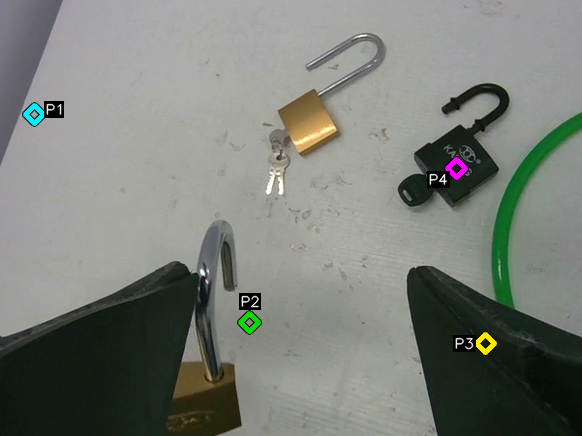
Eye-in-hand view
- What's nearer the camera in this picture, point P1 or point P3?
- That would be point P3.
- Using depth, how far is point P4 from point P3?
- Approximately 0.286 metres.
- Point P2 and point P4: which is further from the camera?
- The more distant is point P2.
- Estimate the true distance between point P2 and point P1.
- Roughly 0.443 metres.
